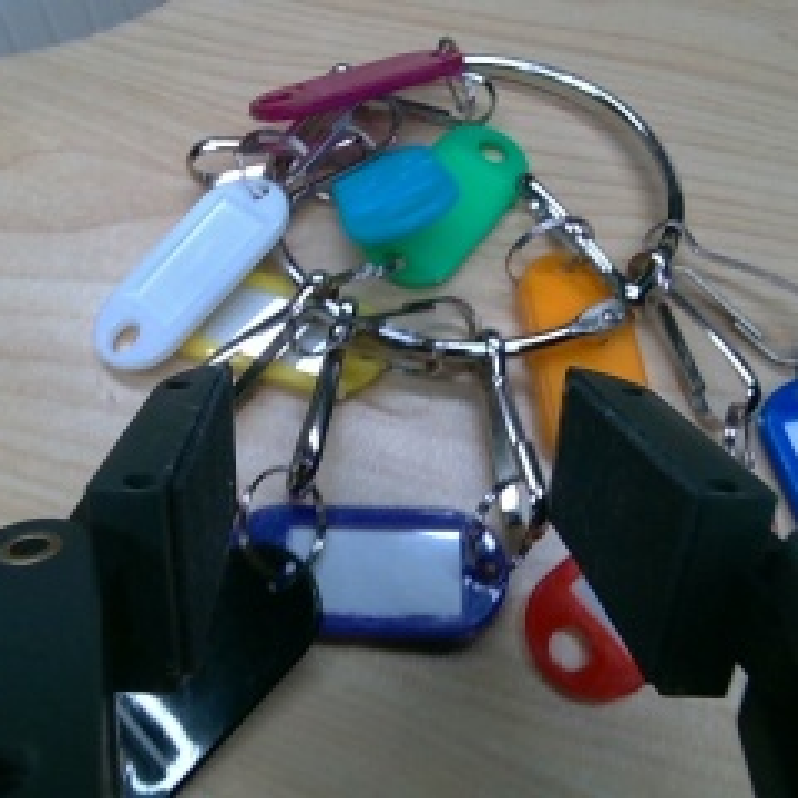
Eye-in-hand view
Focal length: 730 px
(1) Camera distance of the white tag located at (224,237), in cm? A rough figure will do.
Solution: 14
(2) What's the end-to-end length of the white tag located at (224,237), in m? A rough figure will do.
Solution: 0.05
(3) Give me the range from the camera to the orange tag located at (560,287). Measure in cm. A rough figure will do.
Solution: 14
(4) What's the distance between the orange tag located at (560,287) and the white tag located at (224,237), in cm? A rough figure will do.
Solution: 7
